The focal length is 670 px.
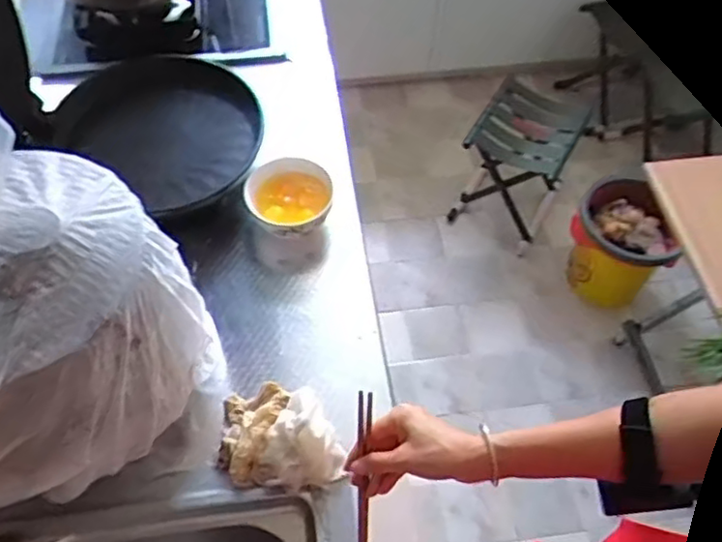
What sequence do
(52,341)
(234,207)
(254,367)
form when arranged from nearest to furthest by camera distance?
(52,341) < (254,367) < (234,207)

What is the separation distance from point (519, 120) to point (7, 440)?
1.397 meters

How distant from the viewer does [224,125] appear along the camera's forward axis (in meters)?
1.104

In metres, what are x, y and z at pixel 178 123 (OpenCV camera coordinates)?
(-0.299, -0.241, 1.089)

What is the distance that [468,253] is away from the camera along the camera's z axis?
77.10 inches

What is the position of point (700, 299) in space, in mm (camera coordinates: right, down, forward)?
(872, 73, 1712)

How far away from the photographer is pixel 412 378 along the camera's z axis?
5.823 ft

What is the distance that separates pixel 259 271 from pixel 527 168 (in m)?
1.026

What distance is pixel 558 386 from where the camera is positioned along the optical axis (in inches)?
68.80

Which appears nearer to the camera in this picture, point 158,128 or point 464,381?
point 158,128

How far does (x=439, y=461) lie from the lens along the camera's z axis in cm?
58.5

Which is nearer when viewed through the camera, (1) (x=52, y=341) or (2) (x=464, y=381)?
(1) (x=52, y=341)

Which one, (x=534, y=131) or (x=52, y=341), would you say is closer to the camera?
(x=52, y=341)

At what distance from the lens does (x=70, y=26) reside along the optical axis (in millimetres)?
1241

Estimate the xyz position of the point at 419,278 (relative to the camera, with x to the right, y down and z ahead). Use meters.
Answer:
(0.171, 0.021, 1.927)

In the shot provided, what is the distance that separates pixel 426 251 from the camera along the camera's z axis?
1.964 m

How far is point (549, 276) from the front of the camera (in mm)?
1942

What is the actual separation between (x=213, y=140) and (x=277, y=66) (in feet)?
0.825

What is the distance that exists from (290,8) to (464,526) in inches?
47.03

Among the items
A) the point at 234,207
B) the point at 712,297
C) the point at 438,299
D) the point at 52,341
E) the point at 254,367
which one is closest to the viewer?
the point at 52,341

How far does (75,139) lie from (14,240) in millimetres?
490

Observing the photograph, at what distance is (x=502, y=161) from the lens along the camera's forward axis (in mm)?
1753

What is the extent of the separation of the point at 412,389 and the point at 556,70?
1.246 metres
